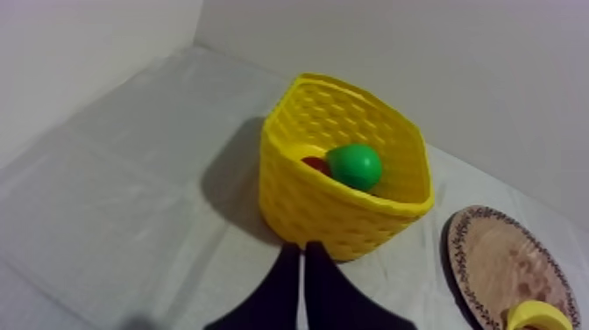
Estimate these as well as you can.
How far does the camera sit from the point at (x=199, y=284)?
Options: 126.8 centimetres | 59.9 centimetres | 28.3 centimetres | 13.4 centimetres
28.3 centimetres
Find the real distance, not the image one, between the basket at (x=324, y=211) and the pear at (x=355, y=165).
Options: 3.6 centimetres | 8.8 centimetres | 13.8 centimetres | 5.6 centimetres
13.8 centimetres
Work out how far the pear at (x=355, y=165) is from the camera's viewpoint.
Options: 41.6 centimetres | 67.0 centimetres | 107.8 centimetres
41.6 centimetres
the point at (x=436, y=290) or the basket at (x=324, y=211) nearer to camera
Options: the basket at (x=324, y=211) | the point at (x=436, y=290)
the basket at (x=324, y=211)
